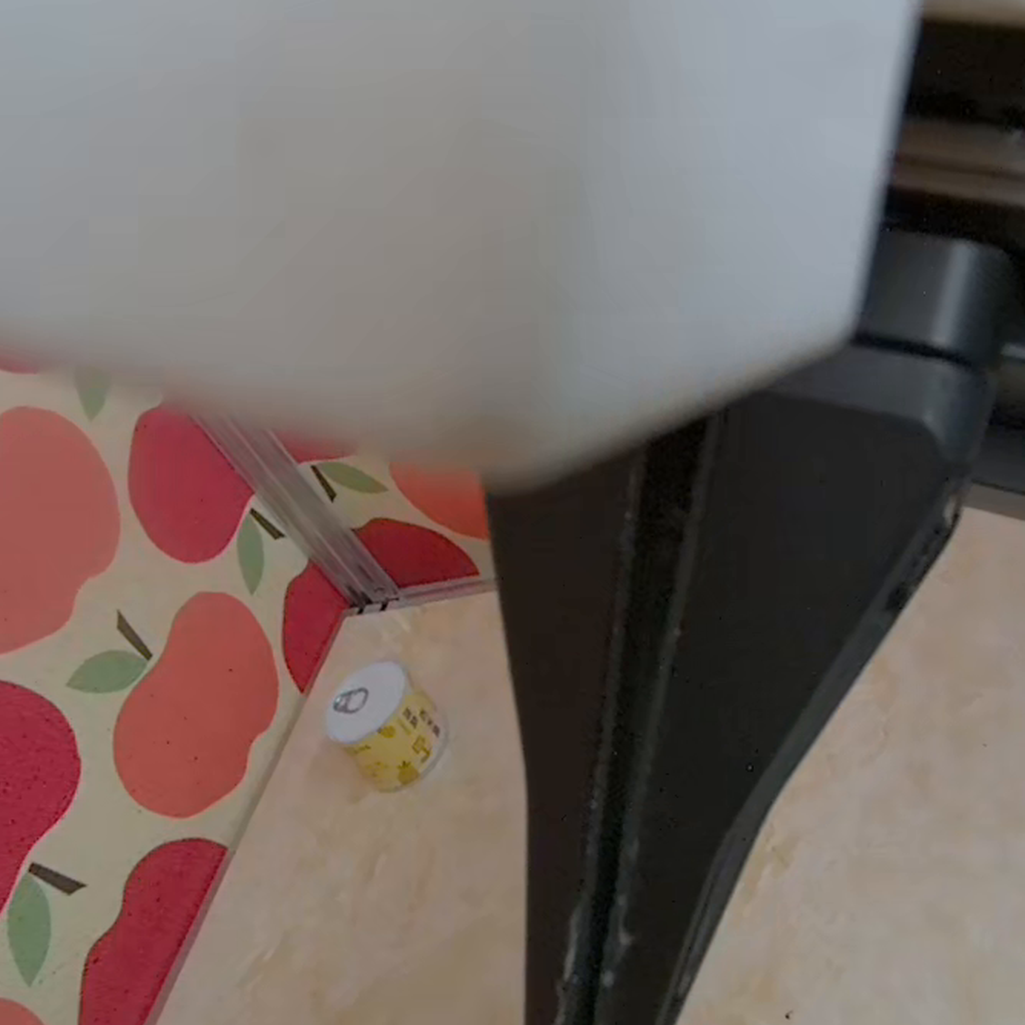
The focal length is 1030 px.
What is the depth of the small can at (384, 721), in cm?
78.1
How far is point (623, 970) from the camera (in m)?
0.10
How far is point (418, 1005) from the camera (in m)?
0.66
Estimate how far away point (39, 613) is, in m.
0.78
